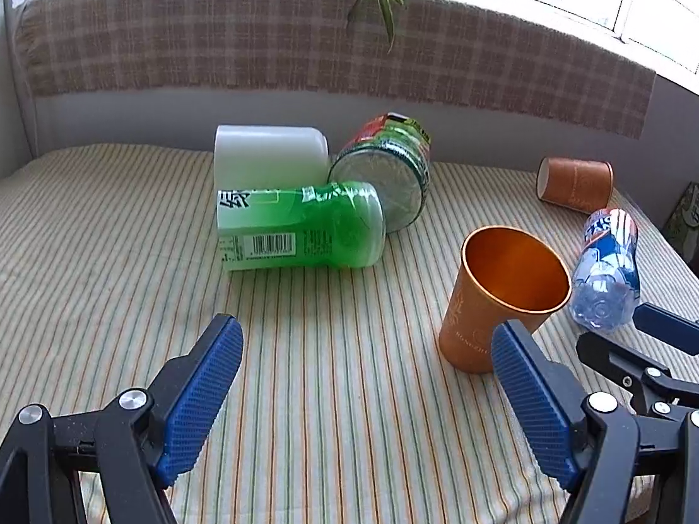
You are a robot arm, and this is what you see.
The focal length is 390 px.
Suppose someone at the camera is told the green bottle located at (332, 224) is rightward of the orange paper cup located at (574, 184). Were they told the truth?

No.

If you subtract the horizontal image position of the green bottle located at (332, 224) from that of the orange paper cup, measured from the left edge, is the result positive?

Yes.

